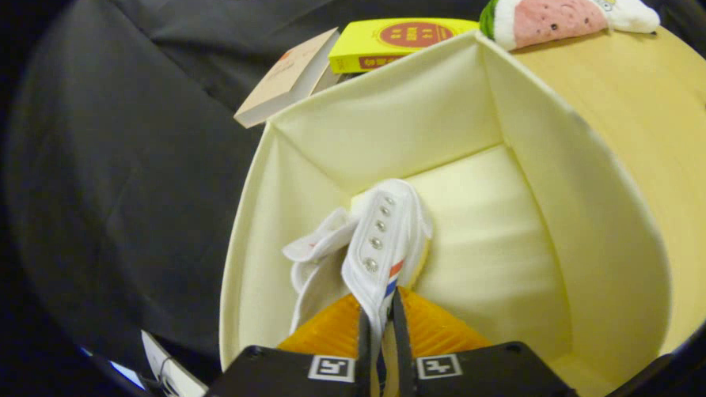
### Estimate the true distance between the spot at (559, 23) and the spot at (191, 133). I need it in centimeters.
About 98 centimeters.

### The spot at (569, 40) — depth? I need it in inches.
About 10 inches.

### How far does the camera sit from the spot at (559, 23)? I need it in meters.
About 0.21 meters.

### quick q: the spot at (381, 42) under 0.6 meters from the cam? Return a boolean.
True

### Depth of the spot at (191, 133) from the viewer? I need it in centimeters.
About 67 centimeters.

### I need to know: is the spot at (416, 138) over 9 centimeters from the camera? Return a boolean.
True

